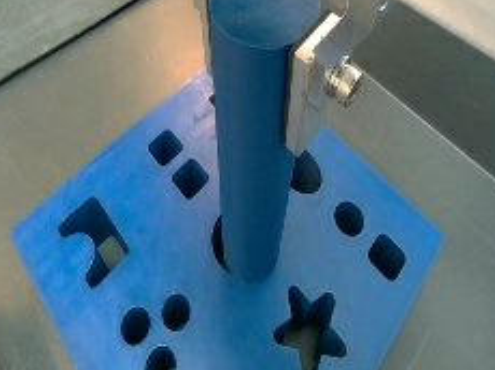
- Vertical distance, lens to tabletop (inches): 10.8
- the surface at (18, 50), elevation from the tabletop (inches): 0.7
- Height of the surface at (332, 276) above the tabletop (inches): 2.0
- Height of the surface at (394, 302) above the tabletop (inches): 2.0
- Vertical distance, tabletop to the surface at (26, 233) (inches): 2.0
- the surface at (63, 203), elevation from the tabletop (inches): 2.0
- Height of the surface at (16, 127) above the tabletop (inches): 0.0
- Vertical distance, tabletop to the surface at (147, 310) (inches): 2.0
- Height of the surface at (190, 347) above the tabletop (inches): 2.0
